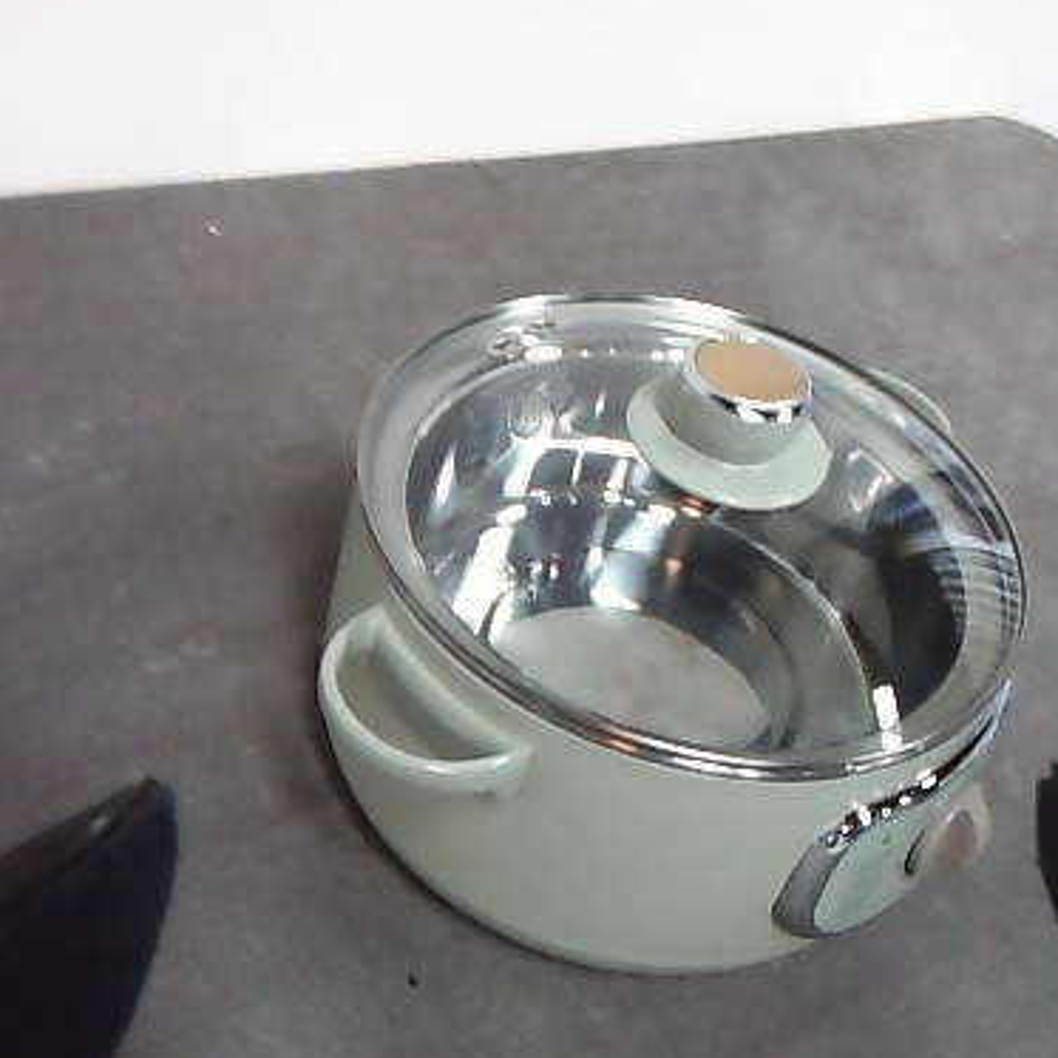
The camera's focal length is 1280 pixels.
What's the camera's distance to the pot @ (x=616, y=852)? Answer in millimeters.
roughly 395 millimeters

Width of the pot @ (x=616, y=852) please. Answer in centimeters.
roughly 22.9 centimeters

